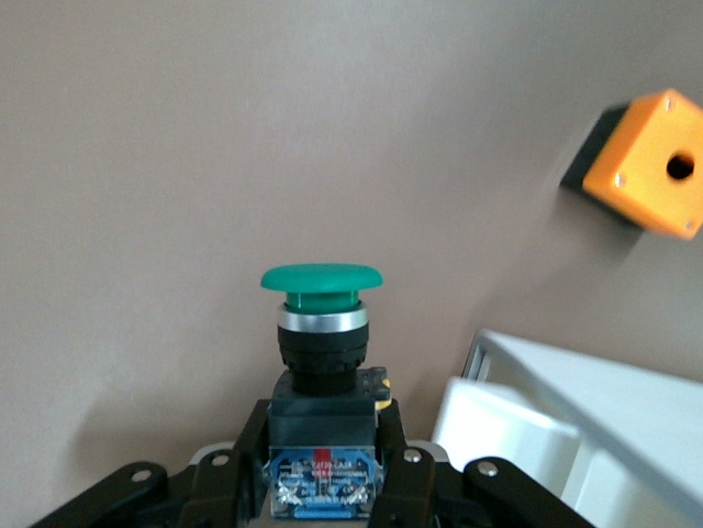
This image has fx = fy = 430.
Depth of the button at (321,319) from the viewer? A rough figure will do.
That's 5 in.
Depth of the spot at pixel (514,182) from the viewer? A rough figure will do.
That's 13 in.
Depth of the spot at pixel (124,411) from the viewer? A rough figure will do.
That's 14 in.
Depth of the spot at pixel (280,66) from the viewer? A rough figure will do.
That's 12 in.
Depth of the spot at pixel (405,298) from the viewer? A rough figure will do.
That's 14 in.
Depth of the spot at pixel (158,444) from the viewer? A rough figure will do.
That's 14 in.
